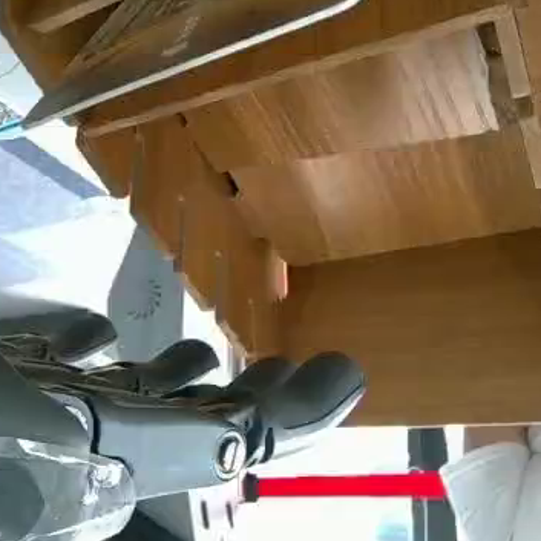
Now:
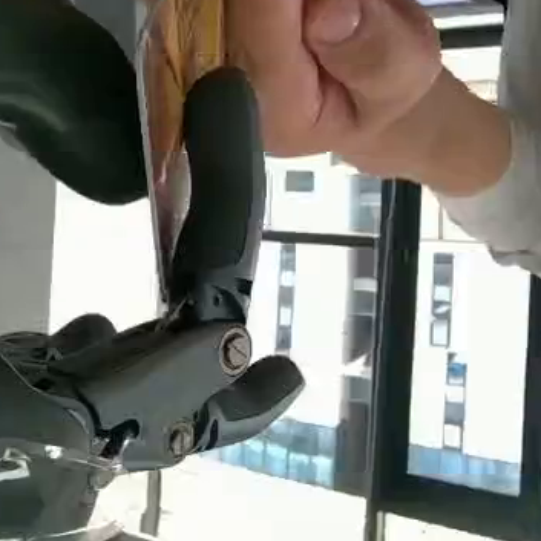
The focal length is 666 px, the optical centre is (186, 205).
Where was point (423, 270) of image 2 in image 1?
out of view
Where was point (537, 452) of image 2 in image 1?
out of view
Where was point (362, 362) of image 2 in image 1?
out of view
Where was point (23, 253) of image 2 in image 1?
out of view
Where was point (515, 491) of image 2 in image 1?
out of view
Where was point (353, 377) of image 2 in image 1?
out of view
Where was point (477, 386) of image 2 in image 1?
out of view
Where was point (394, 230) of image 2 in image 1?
out of view
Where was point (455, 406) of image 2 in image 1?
out of view
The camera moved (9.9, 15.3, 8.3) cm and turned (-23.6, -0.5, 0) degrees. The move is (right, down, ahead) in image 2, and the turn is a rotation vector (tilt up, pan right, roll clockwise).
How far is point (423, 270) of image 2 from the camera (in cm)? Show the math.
Match in image 1: out of view, so can't triangulate
Depth by eye ≈ 314.8 cm
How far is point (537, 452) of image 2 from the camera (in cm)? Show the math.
Match in image 1: out of view, so can't triangulate
Depth by eye ≈ 284.2 cm
